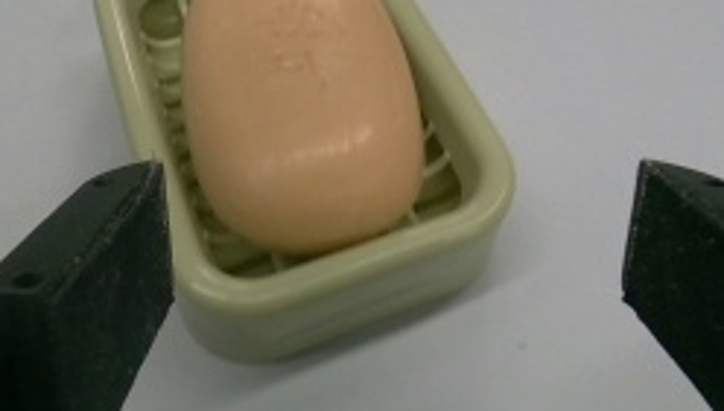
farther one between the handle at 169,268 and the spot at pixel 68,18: not in the image
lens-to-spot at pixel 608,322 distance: 17.0 cm
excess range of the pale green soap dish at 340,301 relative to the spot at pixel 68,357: 7.6 cm
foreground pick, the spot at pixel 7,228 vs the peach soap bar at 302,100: the peach soap bar at 302,100
